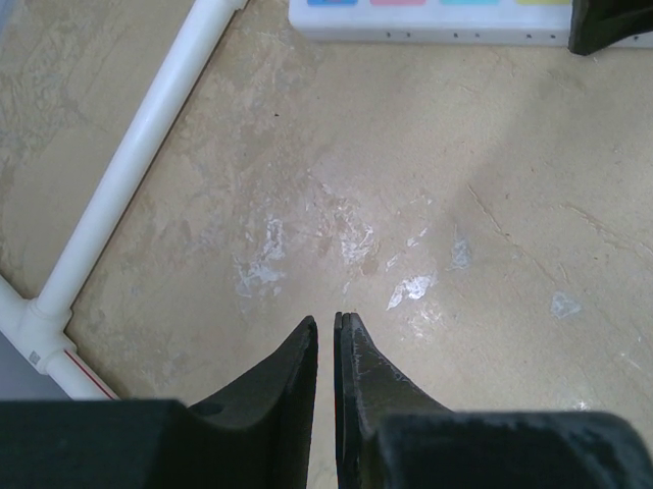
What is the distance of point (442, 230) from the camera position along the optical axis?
0.938 ft

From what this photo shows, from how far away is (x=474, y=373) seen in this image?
11.15 inches

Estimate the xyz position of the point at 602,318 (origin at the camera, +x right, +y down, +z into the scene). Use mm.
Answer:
(167, 45, 253)

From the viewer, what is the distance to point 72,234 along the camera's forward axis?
37.6 cm

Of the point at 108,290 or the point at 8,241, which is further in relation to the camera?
the point at 8,241

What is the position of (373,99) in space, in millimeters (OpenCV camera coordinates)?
(33, -99, 298)

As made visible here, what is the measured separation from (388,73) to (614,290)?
199mm

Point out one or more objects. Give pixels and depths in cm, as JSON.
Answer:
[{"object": "white pipe", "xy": [131, 153], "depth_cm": 34.8}]

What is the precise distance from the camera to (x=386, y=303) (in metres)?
0.303

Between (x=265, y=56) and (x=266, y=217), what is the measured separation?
119mm

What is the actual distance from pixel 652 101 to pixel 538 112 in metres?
0.061

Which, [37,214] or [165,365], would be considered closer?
[165,365]

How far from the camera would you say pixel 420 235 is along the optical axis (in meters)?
0.292

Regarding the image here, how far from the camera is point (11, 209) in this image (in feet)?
1.429

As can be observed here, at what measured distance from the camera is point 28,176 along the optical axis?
16.74 inches

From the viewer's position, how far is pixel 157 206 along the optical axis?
37.1 cm

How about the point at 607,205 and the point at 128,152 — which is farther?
the point at 128,152
